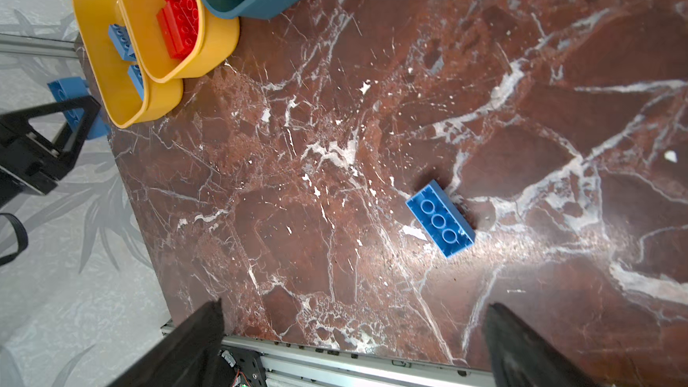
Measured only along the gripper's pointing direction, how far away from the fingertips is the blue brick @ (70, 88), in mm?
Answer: 229
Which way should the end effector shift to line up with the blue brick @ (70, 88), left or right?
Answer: left
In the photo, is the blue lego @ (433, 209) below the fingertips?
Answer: no
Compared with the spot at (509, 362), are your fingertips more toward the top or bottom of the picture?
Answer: top
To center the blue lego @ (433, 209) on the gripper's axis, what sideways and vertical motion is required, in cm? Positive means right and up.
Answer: (+8.4, -6.4)
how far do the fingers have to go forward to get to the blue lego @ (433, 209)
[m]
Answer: 0.147
